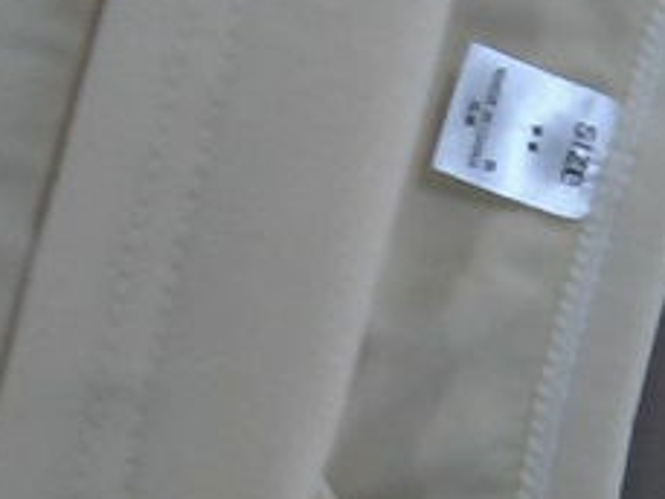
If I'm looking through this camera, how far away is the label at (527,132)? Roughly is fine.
0.21m
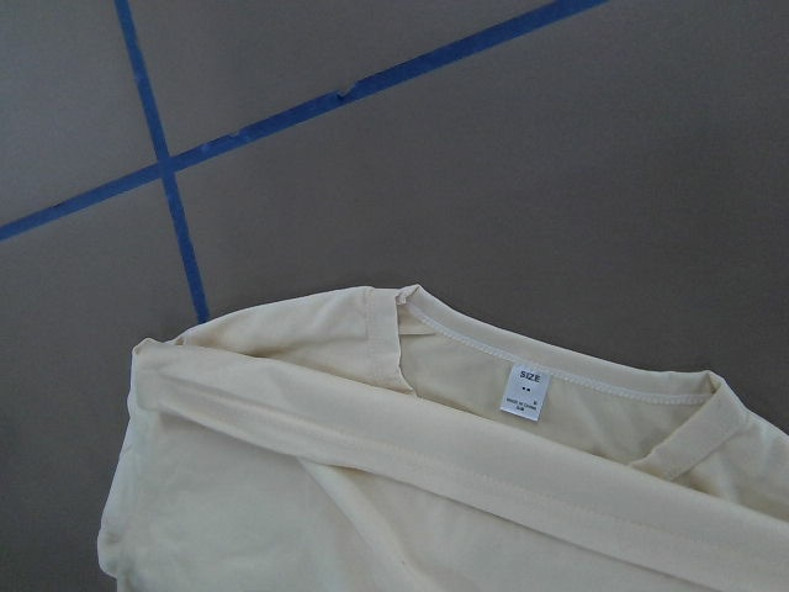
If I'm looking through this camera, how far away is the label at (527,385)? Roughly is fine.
0.30m
